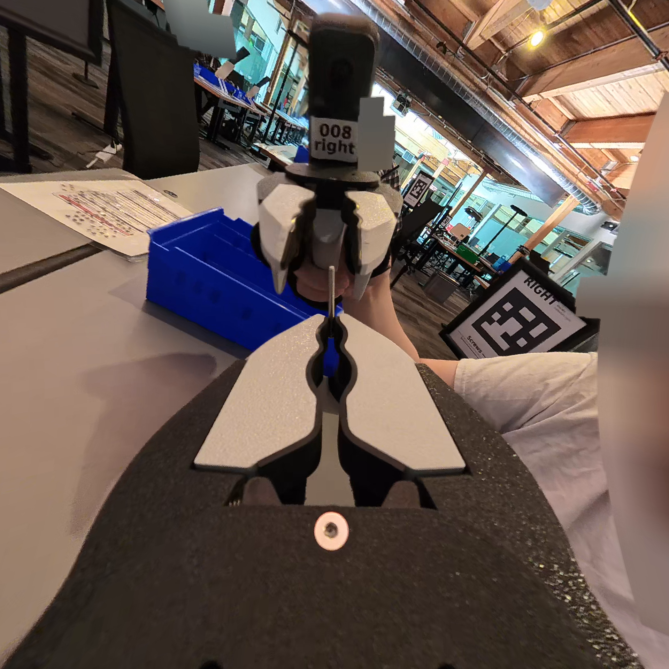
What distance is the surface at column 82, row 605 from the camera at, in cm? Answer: 4.4 cm
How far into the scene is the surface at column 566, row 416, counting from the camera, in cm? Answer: 33.6 cm
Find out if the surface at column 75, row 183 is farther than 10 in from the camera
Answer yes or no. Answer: yes
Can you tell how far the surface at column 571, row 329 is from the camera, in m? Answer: 0.658 m
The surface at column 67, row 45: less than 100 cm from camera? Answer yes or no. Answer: yes
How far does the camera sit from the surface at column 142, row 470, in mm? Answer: 62 mm
